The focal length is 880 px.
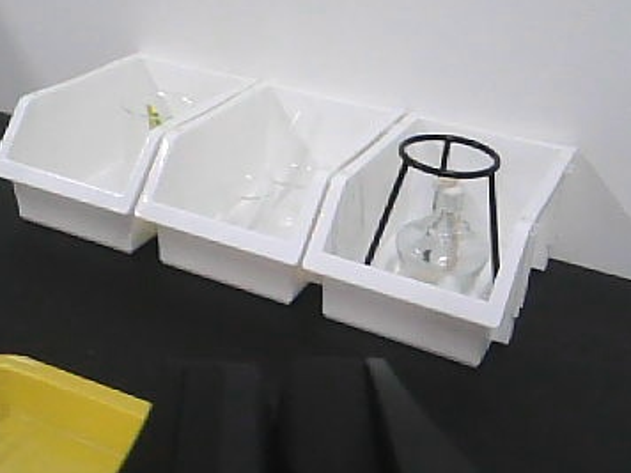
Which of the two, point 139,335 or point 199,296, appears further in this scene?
point 199,296

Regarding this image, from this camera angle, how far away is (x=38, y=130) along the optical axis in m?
0.82

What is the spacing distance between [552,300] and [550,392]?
5.31 inches

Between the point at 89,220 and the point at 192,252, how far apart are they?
108 millimetres

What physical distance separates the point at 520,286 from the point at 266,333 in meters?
0.20

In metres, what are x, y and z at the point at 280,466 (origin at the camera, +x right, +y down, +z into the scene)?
(-0.004, 0.024, 0.093)

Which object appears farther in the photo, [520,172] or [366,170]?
[520,172]

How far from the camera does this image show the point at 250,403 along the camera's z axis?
10.1 centimetres

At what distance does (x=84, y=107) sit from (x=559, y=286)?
0.49 m

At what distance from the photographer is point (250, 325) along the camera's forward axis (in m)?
0.70

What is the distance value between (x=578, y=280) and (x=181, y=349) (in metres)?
0.37

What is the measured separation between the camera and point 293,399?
104mm

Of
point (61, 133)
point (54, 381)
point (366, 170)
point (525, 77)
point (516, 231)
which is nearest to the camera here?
point (54, 381)

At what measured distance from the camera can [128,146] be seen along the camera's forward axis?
95.0cm

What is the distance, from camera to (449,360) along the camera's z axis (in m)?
0.69

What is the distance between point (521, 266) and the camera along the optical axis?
2.185ft

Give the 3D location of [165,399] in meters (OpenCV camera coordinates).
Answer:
(-0.018, 0.019, 0.104)

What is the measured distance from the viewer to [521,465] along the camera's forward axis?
0.59m

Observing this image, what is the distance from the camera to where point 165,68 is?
36.80 inches

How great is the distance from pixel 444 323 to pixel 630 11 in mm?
307

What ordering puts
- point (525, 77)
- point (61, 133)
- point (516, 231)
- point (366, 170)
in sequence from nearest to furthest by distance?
1. point (516, 231)
2. point (366, 170)
3. point (525, 77)
4. point (61, 133)

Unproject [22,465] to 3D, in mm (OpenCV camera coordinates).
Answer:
(-182, 142, 545)

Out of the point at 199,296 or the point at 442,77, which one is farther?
the point at 442,77
